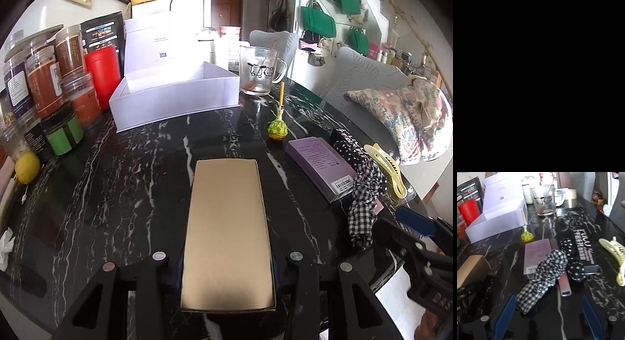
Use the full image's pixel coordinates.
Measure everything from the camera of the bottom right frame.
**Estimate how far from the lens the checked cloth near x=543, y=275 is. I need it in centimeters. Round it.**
It's 15 centimeters away.

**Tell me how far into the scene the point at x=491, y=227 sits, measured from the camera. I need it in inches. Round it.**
It's 14 inches away.

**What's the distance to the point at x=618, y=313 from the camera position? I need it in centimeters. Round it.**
Its depth is about 11 centimeters.

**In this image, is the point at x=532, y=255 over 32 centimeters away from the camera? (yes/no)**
No

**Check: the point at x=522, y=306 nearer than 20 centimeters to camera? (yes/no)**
Yes

